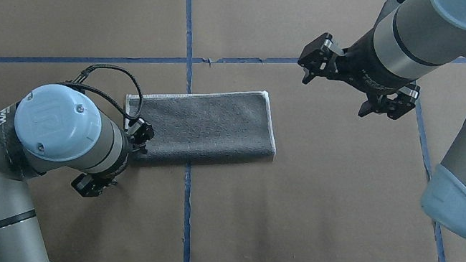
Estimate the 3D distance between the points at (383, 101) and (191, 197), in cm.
33.3
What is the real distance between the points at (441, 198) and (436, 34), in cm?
15.0
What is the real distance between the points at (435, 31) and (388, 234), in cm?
43.9
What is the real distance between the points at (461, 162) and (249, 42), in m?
0.510
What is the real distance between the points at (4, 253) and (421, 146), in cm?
66.7
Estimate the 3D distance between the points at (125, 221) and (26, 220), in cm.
27.4
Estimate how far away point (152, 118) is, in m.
0.846
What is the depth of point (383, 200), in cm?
81.5
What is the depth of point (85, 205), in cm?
80.3
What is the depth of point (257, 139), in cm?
82.9
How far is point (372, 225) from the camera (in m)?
0.795
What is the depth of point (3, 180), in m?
0.524
